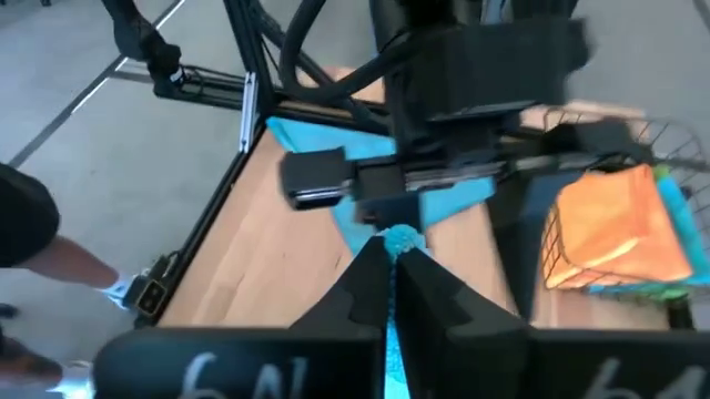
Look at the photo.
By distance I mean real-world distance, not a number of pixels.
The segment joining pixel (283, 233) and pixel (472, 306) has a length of 57 cm.
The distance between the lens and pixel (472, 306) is 7 cm.
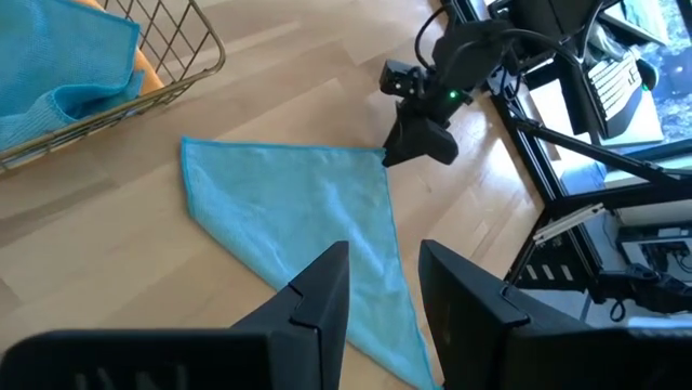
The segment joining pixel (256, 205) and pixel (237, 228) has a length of 4 cm.
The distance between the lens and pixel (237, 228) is 39 cm.
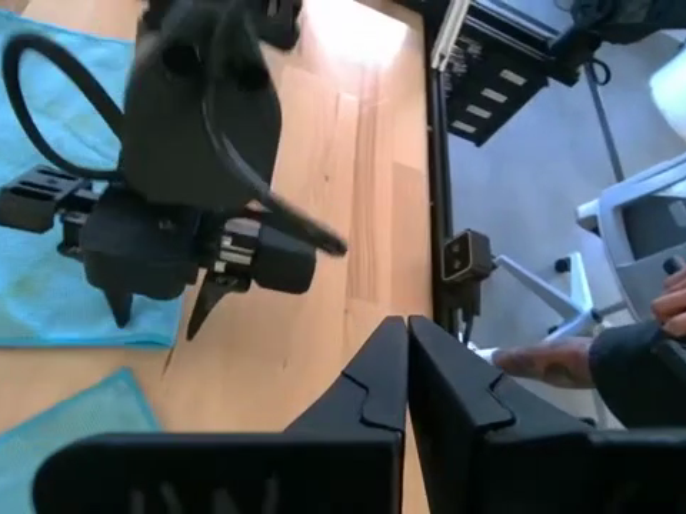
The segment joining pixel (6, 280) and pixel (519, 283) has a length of 159 cm.
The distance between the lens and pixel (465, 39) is 70 cm.
